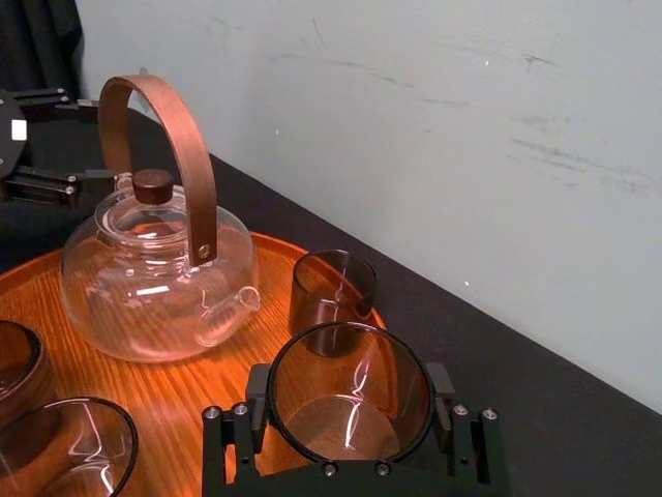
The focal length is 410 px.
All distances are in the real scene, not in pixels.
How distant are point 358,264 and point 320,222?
0.185 m

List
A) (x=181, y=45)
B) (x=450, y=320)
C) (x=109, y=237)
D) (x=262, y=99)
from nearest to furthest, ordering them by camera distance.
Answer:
(x=109, y=237) < (x=450, y=320) < (x=262, y=99) < (x=181, y=45)

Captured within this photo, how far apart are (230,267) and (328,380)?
5.05 inches

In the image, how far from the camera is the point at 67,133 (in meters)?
0.633

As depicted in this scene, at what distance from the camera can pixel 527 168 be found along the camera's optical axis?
340 mm

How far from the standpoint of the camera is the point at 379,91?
41.1 cm

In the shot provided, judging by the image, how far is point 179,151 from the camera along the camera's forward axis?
225 millimetres

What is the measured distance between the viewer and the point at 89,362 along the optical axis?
11.43 inches

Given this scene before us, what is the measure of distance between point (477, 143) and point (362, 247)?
17.2 cm

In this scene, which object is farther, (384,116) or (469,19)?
(384,116)

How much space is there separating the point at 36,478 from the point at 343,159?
385 millimetres

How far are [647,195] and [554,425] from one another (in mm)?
182

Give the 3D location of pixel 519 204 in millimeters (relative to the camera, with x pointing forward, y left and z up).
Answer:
(355, -163, 44)

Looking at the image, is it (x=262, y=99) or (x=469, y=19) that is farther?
(x=262, y=99)

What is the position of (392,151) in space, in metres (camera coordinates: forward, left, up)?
(0.424, -0.062, 0.107)

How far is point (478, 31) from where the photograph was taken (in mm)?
330

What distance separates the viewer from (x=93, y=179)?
0.947ft

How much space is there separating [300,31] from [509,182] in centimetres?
28.4

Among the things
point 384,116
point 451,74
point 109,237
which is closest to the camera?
point 109,237

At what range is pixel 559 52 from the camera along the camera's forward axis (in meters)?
0.298

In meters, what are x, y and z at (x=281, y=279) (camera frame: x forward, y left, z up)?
(0.398, 0.050, -0.024)

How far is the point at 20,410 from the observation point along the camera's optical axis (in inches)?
8.21

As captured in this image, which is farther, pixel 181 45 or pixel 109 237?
pixel 181 45
